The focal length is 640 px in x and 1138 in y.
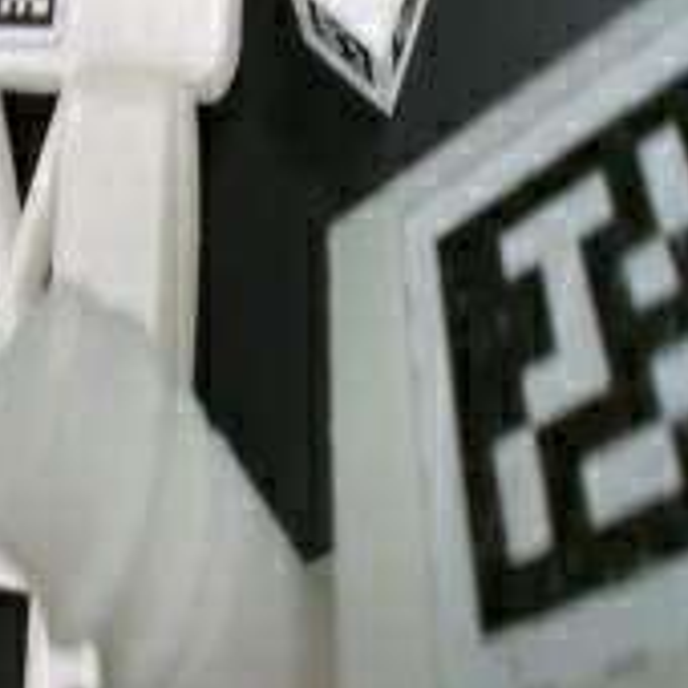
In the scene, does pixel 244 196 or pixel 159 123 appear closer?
pixel 159 123

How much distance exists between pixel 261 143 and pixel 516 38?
7.7 centimetres

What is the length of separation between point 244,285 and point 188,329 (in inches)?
0.74

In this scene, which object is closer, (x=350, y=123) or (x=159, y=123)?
(x=159, y=123)

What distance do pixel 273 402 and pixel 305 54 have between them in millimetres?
61

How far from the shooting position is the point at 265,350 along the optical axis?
19.3 cm

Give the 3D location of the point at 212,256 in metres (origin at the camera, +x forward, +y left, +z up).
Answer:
(0.196, 0.041, 0.015)

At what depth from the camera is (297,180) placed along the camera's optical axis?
0.19 m

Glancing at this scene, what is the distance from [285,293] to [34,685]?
9.1 cm

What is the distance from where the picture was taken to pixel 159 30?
0.591ft

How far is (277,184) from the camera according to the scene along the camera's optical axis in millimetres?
195

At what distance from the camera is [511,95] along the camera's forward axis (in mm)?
187

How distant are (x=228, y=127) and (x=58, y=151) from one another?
0.05m

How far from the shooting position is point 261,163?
19.6 centimetres

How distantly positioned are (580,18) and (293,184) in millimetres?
86

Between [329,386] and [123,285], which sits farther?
[329,386]

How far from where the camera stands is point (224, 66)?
0.18 m

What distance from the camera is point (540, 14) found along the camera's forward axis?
0.19 m

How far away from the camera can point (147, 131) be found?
0.557 feet

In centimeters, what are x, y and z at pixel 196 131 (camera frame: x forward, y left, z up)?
(18.7, 4.4, 3.5)

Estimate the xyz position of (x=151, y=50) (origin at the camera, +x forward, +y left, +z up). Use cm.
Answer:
(18.0, 5.5, 4.7)
